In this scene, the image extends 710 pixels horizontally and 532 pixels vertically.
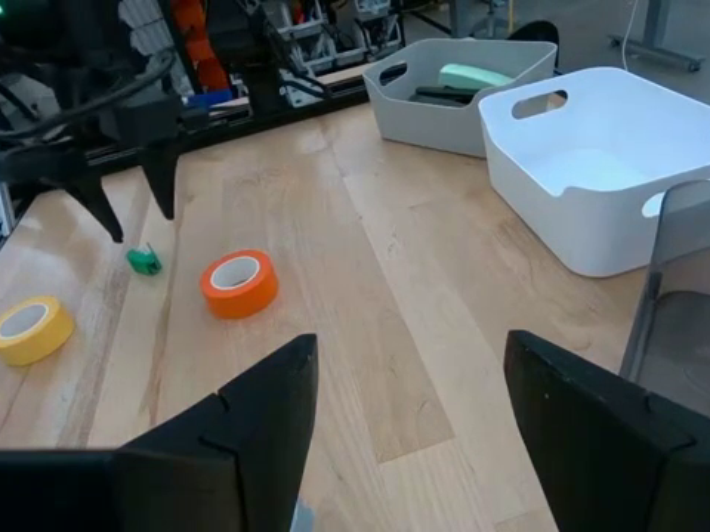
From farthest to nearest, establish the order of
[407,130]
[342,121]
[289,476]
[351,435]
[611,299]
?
[342,121]
[407,130]
[611,299]
[351,435]
[289,476]

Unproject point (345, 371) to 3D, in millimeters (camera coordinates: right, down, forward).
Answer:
(-7, 73, 329)

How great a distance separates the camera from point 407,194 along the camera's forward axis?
0.491 meters

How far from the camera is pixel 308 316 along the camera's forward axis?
37.9 centimetres

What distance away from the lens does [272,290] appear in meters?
0.402

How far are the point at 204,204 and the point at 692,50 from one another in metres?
3.334

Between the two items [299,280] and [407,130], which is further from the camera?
[407,130]

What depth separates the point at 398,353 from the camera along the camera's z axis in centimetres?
33.1

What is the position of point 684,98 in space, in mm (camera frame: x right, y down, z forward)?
(256, -130, 363)

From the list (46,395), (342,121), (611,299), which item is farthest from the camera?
(342,121)

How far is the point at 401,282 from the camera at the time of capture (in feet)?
1.272

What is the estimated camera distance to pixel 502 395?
0.950 feet

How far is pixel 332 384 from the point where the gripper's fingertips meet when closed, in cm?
22.4

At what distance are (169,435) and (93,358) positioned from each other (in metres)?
0.385

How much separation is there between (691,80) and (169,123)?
301.1cm

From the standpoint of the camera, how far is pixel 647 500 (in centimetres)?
6.0

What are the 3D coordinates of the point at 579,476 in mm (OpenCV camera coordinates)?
(36, 34, 75)

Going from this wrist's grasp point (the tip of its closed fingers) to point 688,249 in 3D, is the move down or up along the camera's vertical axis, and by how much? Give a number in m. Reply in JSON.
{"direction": "up", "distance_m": 0.030}

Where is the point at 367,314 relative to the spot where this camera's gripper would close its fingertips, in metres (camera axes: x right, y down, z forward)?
(-0.003, 0.018, 0.259)

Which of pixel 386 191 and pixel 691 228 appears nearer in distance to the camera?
pixel 691 228

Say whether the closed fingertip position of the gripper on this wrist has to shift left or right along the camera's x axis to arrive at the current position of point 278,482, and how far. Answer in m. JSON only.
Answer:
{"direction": "left", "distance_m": 0.024}

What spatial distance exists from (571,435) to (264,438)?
4.9cm

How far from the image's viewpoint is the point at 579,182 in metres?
0.445

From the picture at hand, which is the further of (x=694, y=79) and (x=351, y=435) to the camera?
(x=694, y=79)

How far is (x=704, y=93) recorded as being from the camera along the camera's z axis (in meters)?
2.359

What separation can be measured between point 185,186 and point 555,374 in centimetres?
60.1

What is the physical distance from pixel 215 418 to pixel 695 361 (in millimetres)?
309
